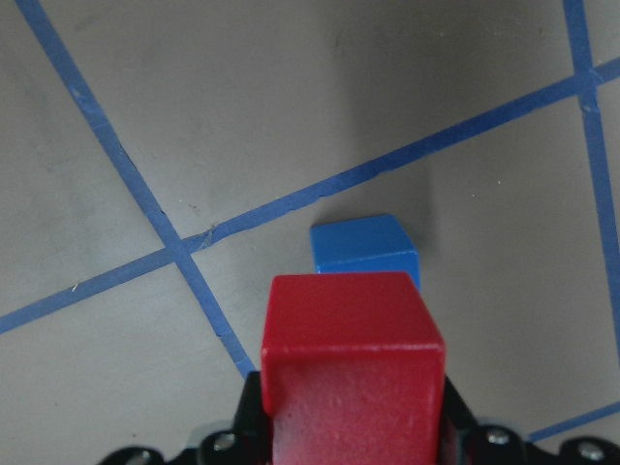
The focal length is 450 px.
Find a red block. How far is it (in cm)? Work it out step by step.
Location: (354, 353)
Edges: (262, 368), (443, 368)
Apparent span = 443 - 262 = 181 px
Actual span ≈ 4.8 cm
Distance from the camera = focal length · actual span / apparent span = 450 · 4.8 / 181 = 11.9 cm
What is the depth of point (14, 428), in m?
0.296
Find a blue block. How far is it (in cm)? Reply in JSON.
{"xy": [364, 244], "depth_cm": 22.2}
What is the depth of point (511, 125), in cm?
23.9
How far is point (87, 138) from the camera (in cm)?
22.7
